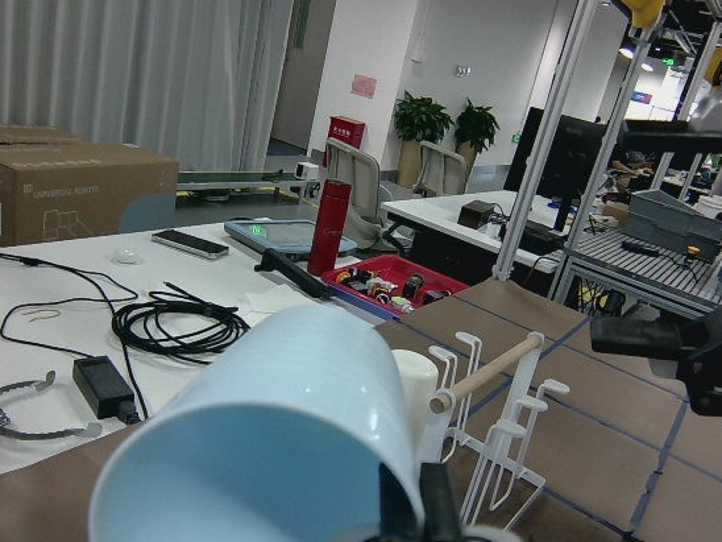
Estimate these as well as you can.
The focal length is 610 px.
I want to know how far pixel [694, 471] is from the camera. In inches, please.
32.5 in
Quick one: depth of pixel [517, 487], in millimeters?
705 mm
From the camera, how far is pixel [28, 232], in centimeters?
260.5 cm
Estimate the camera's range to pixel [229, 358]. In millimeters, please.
153 mm
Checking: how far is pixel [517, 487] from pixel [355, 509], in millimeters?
591 mm
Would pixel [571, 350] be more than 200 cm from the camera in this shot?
no
